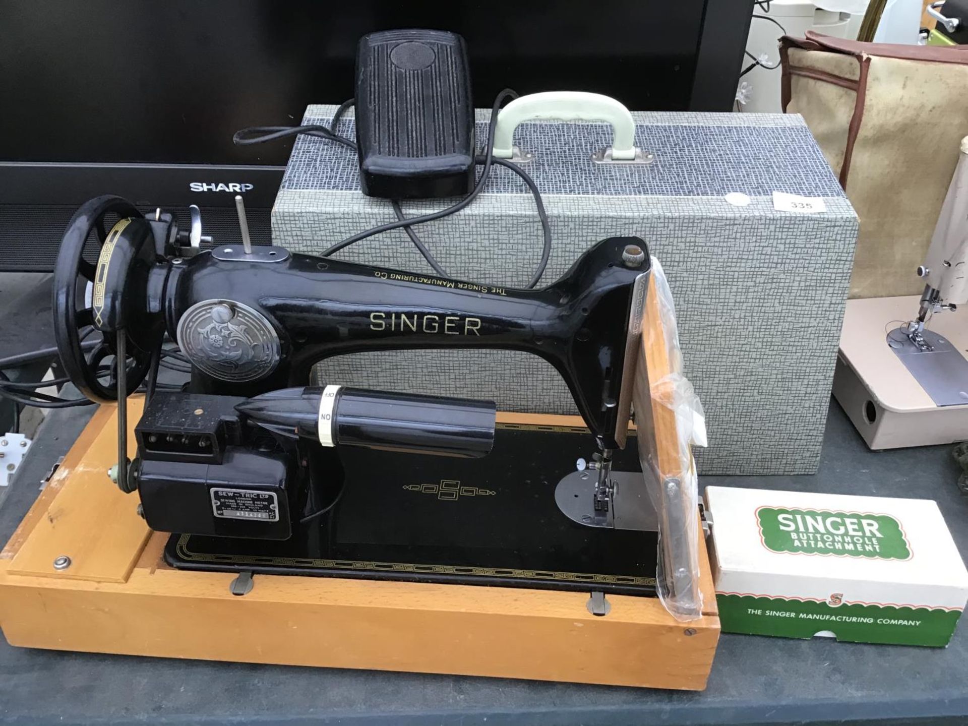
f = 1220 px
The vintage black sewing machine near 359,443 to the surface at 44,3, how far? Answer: Roughly 51.8 centimetres.
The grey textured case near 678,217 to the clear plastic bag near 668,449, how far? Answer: Roughly 21.4 centimetres.
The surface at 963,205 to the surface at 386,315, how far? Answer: Roughly 50.8 centimetres.
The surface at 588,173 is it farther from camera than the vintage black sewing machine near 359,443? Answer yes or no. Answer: Yes.
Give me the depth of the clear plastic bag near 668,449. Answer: Roughly 82.3 centimetres.
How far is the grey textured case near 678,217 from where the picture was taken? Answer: Roughly 94.8 centimetres.
